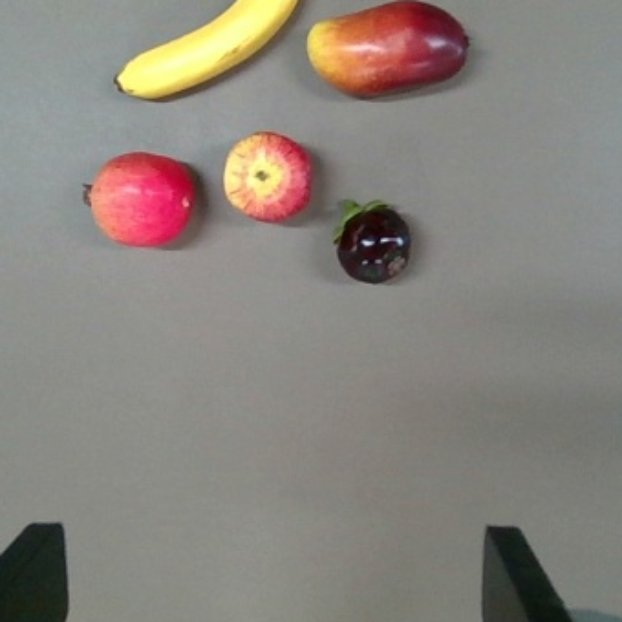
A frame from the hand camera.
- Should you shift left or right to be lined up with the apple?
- Left.
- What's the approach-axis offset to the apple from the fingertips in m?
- 0.381 meters.
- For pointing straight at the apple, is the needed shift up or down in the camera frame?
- Up.
